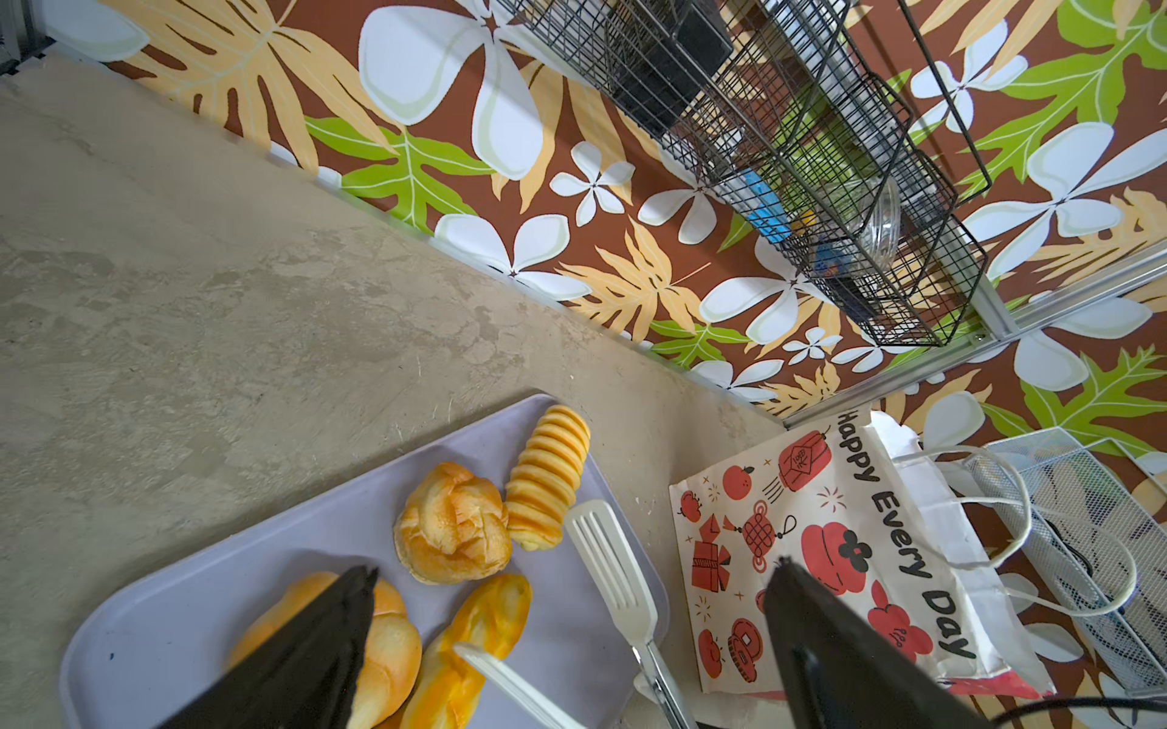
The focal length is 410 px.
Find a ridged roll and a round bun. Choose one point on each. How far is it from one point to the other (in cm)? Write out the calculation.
Ridged roll: pixel (549, 472), depth ≈ 38.7 cm
Round bun: pixel (451, 537), depth ≈ 30.0 cm
Offset across the image ≈ 6.9 cm
Depth offset = 38.7 - 30.0 = 8.7 cm
Total distance = √(offset across the image² + depth offset²) = √(6.9² + 8.7²) = 11.1 cm
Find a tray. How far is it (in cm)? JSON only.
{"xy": [148, 651], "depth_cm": 21.7}
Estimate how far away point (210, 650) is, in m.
0.230
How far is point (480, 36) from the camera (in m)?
0.365
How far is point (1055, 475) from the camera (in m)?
0.606
